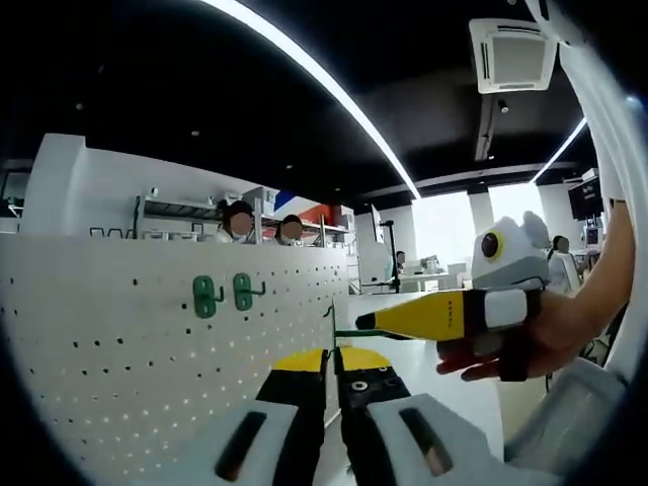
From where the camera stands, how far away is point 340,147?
3.107 metres

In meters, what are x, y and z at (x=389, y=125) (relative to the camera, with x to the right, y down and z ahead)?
(0.916, -1.813, 2.704)

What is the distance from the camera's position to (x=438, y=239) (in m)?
4.914

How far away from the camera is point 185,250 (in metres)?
0.180

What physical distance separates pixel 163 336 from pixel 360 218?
5716 millimetres

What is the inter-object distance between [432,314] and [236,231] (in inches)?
58.27

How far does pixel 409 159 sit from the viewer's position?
375.5 cm

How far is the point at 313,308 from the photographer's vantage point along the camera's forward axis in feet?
1.144

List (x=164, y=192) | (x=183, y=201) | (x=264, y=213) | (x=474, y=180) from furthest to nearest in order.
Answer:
(x=474, y=180)
(x=264, y=213)
(x=164, y=192)
(x=183, y=201)

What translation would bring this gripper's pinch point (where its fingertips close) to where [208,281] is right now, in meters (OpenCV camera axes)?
(-0.122, -0.015, 0.073)

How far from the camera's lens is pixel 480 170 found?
365.6 centimetres

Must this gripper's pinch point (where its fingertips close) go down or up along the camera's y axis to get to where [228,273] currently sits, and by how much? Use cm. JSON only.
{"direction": "up", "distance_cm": 2.1}

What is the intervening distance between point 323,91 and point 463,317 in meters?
2.525

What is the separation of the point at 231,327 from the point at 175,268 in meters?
0.092

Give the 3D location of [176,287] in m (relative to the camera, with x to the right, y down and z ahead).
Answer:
(-0.145, 0.038, 0.166)

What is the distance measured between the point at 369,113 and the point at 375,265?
364.6 centimetres

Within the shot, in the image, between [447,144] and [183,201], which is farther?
[447,144]

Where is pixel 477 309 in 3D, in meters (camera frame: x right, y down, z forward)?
(0.078, 0.032, 0.088)

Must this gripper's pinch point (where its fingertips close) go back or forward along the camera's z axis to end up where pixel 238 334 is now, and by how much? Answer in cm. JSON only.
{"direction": "forward", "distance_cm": 9.6}

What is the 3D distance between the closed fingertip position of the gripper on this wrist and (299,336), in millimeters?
207

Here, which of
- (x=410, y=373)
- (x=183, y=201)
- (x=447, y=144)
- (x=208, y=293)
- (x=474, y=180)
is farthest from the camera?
(x=474, y=180)

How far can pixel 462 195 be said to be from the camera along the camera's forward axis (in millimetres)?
4709

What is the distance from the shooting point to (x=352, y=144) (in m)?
3.066

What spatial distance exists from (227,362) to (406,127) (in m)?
3.486

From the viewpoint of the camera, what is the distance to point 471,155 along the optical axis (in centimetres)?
343.1

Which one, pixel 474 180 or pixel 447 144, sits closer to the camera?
pixel 447 144

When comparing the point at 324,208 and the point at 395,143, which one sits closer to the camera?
the point at 395,143
